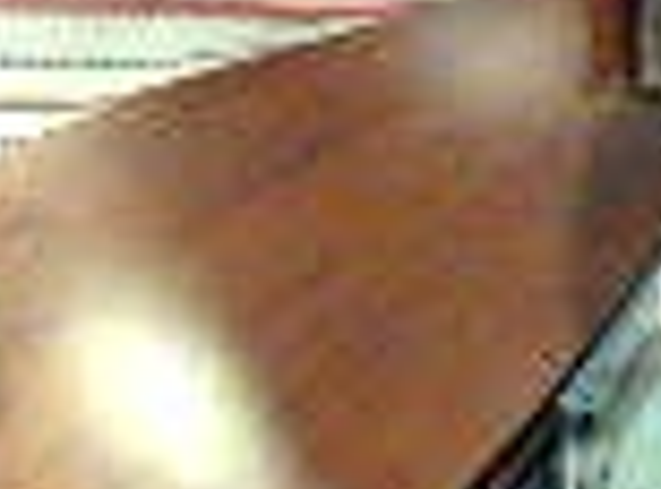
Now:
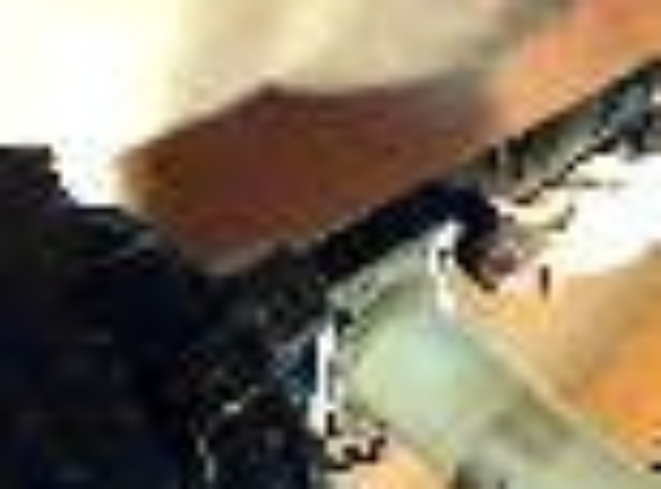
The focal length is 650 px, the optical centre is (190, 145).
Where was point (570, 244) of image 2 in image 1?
out of view
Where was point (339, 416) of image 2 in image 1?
out of view
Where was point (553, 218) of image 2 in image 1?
out of view
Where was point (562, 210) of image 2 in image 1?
out of view
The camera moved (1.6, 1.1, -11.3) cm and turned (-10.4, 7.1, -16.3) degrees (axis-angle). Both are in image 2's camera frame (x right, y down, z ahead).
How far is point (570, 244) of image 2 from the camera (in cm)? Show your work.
Same point in image 1: out of view, so can't triangulate
Estimated depth ~ 90.5 cm
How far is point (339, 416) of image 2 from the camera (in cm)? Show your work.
Same point in image 1: out of view, so can't triangulate
Estimated depth ~ 48.9 cm
